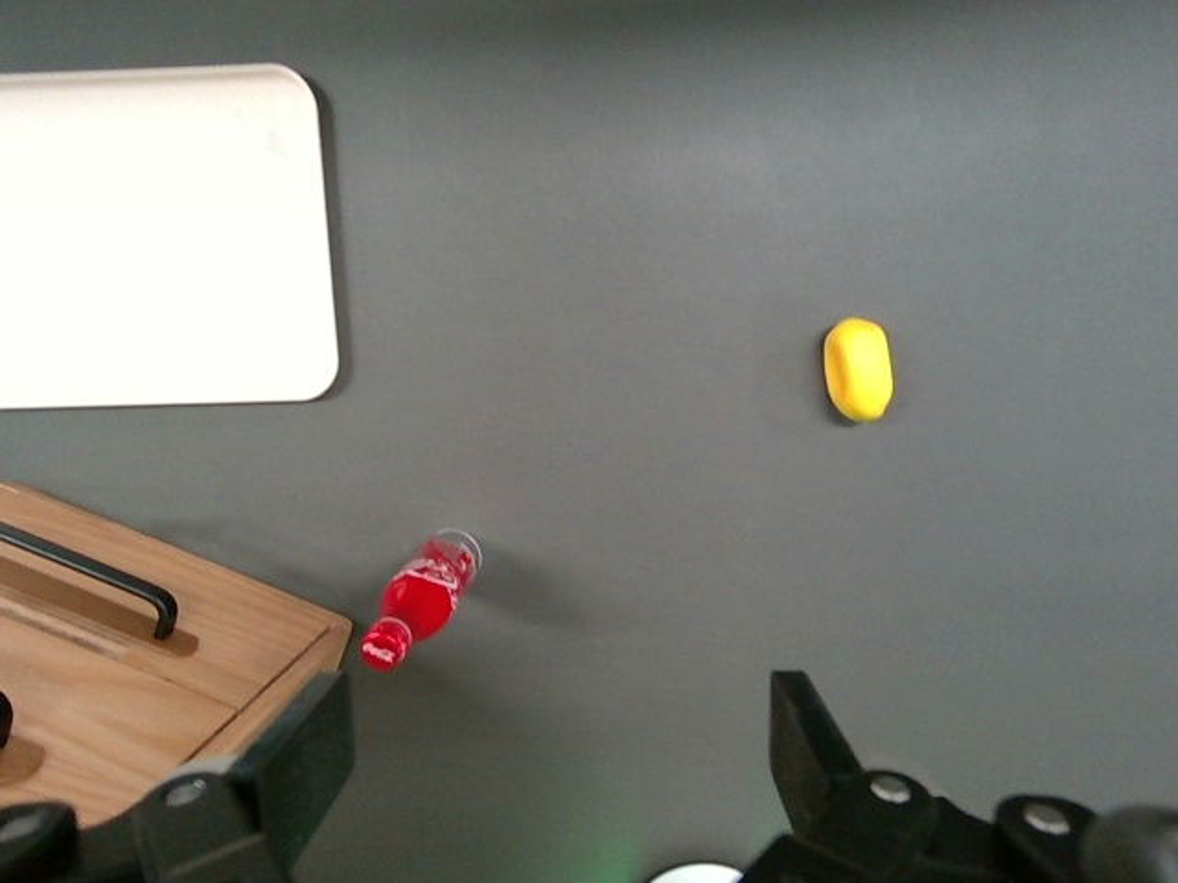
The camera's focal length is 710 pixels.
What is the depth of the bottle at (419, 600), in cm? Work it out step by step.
Actual size ≈ 5.0 cm
Edges: (394, 577), (444, 623)
Apparent size = √((444 − 394)² + (623 − 577)²) = 68 px
Depth = focal length × actual size / apparent size = 710 × 5.0 / 68 = 52.2 cm
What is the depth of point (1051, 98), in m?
0.562
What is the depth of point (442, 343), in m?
0.600
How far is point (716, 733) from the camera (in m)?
0.654
